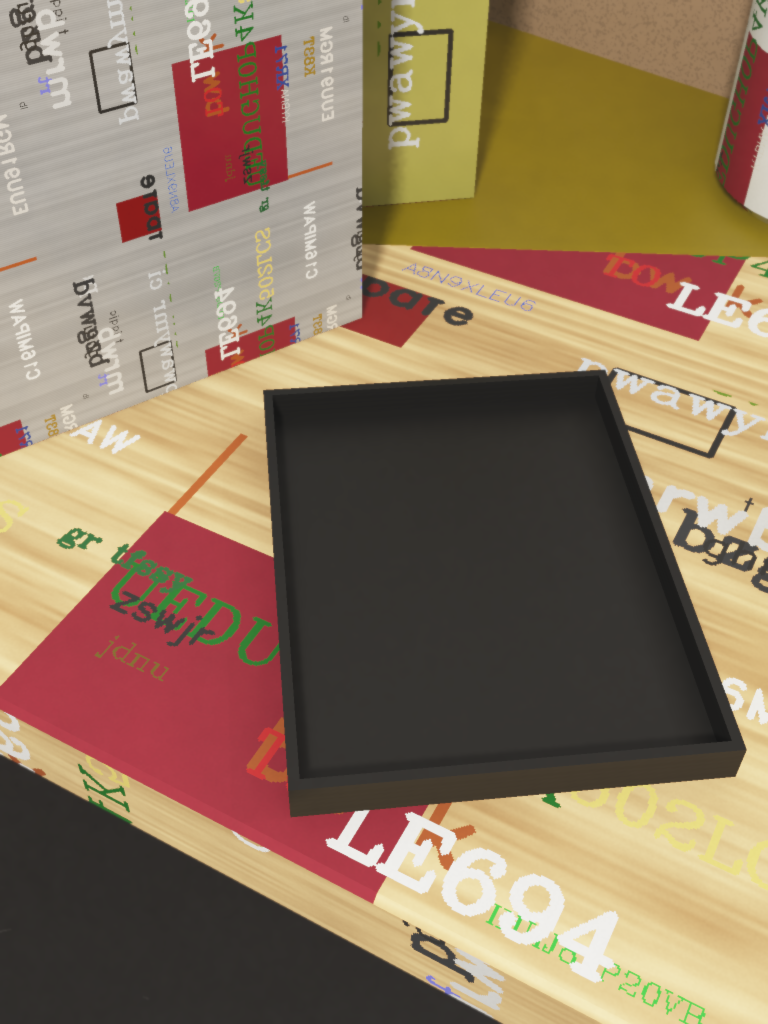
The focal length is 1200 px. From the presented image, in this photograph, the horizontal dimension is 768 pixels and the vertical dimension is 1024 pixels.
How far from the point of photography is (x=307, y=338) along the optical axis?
40.6 centimetres

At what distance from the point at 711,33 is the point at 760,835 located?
0.371 meters

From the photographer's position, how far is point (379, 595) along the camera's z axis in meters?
0.325

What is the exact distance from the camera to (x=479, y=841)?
0.278 m

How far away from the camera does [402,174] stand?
0.455 meters

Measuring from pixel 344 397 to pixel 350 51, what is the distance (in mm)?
100

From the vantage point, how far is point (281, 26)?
1.070ft

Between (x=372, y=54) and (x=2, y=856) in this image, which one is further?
(x=2, y=856)

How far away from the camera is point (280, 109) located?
343mm

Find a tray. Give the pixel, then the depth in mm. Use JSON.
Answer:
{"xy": [479, 598], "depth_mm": 325}

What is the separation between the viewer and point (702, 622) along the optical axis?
324mm

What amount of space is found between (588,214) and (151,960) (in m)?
0.770

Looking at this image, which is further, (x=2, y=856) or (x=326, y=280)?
(x=2, y=856)

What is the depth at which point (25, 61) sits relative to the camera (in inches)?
11.52

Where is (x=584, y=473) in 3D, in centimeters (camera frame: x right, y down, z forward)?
(6.0, -1.2, 35.9)

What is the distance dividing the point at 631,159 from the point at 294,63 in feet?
0.660

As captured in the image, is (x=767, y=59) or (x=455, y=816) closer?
(x=455, y=816)

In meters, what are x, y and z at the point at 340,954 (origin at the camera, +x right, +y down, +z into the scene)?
(-0.036, 0.368, 1.001)
